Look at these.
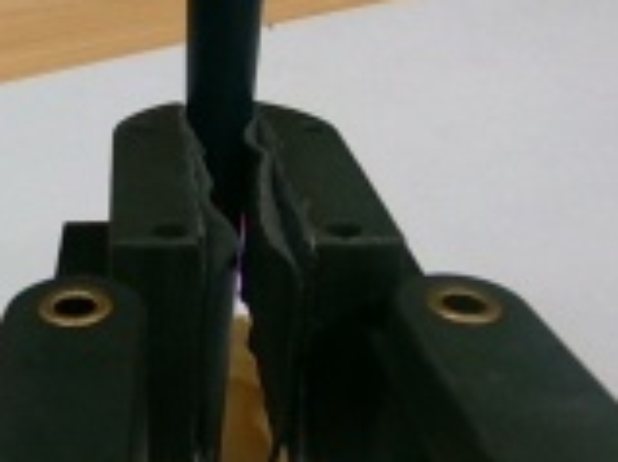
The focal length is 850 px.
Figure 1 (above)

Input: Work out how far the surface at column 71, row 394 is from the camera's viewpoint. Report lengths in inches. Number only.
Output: 2.5
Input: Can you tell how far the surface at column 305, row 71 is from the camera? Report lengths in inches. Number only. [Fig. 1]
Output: 13.7
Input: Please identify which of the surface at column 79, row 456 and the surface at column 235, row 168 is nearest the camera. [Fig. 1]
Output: surface at column 79, row 456
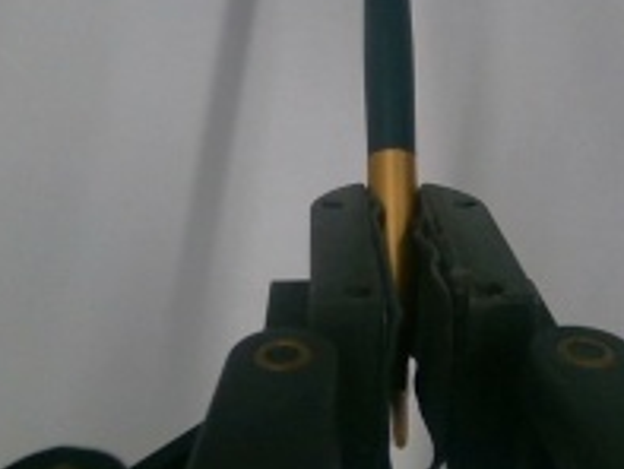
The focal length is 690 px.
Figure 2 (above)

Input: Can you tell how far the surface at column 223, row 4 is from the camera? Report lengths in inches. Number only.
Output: 7.7
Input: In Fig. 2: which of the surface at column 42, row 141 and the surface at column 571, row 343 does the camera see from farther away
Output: surface at column 42, row 141
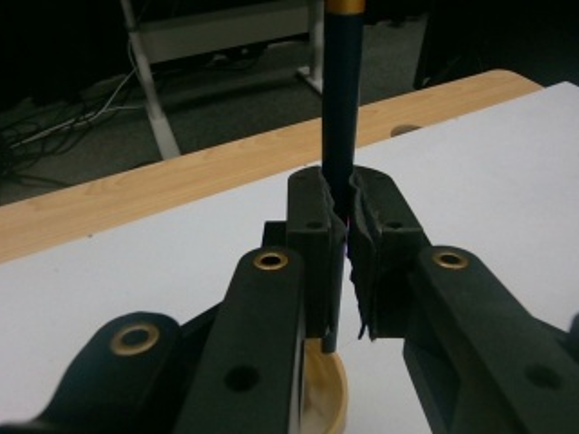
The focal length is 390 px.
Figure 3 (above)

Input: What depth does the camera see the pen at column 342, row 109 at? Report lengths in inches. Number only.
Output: 3.2
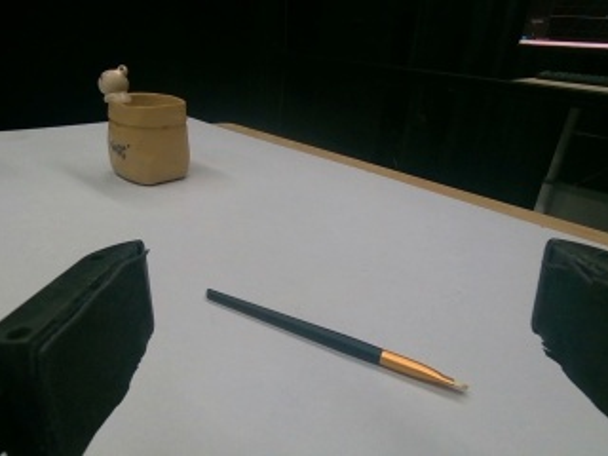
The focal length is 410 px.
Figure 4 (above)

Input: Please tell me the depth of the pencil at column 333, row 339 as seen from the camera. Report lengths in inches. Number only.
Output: 8.4
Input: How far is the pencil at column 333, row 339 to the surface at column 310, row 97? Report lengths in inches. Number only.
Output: 62.1
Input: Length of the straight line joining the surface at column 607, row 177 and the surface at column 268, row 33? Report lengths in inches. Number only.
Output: 55.6
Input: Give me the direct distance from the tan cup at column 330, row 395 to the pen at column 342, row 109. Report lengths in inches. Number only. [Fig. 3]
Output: 5.3
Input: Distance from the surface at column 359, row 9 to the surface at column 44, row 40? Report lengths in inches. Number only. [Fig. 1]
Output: 5.6
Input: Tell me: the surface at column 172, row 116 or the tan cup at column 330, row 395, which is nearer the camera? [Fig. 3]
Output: tan cup at column 330, row 395
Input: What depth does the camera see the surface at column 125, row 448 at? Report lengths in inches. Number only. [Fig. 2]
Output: 7.8
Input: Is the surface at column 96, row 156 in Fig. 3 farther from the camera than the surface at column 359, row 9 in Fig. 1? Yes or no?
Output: Yes.
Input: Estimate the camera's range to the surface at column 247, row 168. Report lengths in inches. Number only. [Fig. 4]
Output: 19.2
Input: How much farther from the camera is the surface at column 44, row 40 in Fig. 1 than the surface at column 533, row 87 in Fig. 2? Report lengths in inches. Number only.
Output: 6.9
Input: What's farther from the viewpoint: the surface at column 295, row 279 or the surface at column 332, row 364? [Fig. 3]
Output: surface at column 332, row 364
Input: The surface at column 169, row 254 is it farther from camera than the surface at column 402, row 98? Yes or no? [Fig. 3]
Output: No.
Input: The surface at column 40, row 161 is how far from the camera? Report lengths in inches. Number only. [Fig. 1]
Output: 11.4
